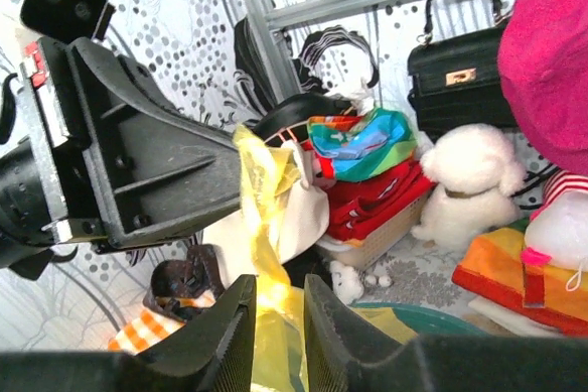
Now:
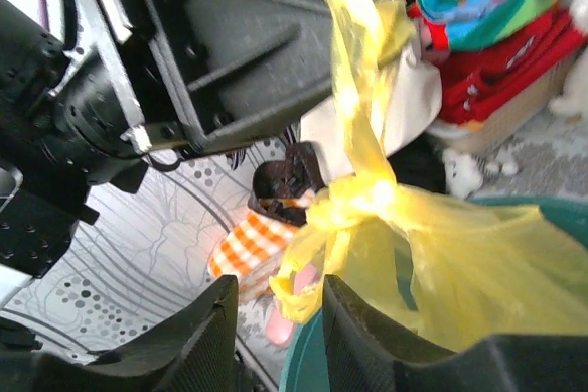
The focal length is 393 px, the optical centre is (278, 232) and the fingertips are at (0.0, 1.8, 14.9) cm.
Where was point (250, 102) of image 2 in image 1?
[167, 209]
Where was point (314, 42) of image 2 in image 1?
[225, 170]
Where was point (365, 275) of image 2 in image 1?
[263, 367]
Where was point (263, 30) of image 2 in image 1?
[184, 155]
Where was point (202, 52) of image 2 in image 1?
[130, 164]
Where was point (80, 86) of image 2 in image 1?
[1, 175]
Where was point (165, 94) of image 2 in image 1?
[91, 194]
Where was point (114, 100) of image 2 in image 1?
[38, 193]
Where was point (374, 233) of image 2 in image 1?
[271, 327]
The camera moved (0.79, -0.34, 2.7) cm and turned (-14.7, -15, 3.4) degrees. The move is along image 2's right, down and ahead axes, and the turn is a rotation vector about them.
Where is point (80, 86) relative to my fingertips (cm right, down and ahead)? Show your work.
In image 1: (1, 175)
Lens distortion: small
Corrected for the turn = (1, 175) rotated by (14.7, 15, -3.4) degrees = (117, 94)
Shift in x = 117 - 80 = 37 px
Pixels from centre = 117 - 278 = -161 px
Depth = (focal length * move right - pixels from centre * move ahead) / shift = (393 * 0.79 - (-161) * 2.7) / 37 = (310.47 - (-434.7)) / 37 = 745.17 / 37 = 20.1 cm
Right of the camera ≈ -10.3 cm
Down from the camera ≈ -7.6 cm
Offset = (right, down, depth) - fingertips = (-10.3, -7.6, 20.1) - (0.0, 1.8, 14.9) = (-10.3, -9.4, 5.2) cm
Would the fingertips close on that exact spot? no
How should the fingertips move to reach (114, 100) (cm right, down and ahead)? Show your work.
In image 1: (38, 193)
Lens distortion: small
Corrected for the turn = (38, 193) rotated by (14.7, 15, -3.4) degrees = (150, 107)
Shift in x = 150 - 114 = 36 px
Pixels from centre = 150 - 278 = -128 px
Depth = (focal length * move right - pixels from centre * move ahead) / shift = (393 * 0.79 - (-128) * 2.7) / 36 = (310.47 - (-345.6)) / 36 = 656.07 / 36 = 18.2 cm
Right of the camera = (x - centre x) * depth / focal length = (114 - 278) * 18.2 / 393 = -7.6 cm
Down from the camera = (y - centre y) * depth / focal length = (100 - 232) * 18.2 / 393 = -6.1 cm
Offset = (right, down, depth) - fingertips = (-7.6, -6.1, 18.2) - (0.0, 1.8, 14.9) = (-7.6, -7.9, 3.3) cm
Would the fingertips close on that exact spot? no
